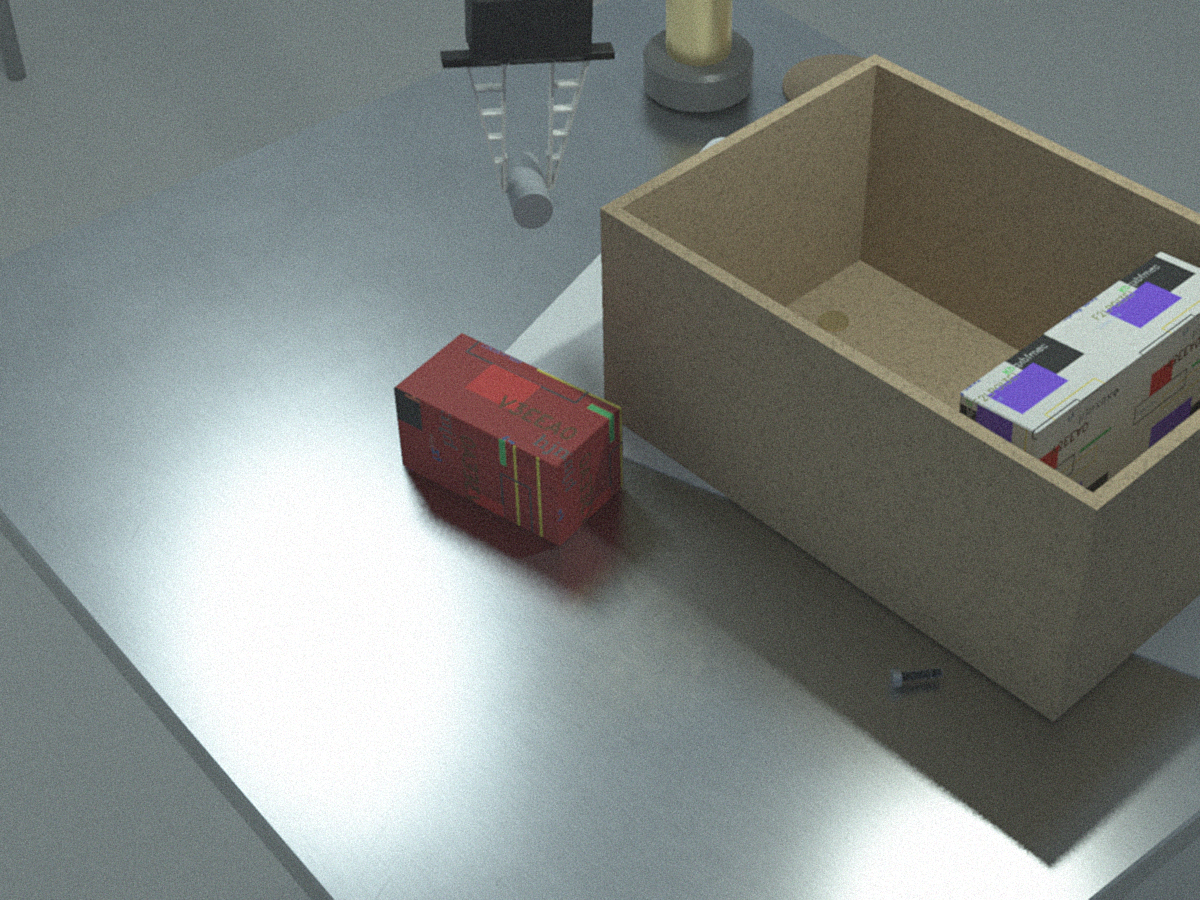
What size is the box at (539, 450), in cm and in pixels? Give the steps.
True span ≈ 15.6 cm
Opposite edges: (403, 380), (617, 490)
Span in pixels = √((617 − 403)² + (490 − 380)²) = 241 px
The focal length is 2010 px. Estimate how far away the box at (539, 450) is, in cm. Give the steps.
Depth = focal length × true span / span in pixels = 2010 × 15.6 / 241 = 130.1 cm
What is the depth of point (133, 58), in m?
3.017
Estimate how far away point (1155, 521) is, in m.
1.119
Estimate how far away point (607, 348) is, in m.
1.331
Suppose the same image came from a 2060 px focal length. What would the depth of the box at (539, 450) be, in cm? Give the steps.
Depth = focal length × true span / span in pixels = 2060 × 15.6 / 241 = 133.3 cm
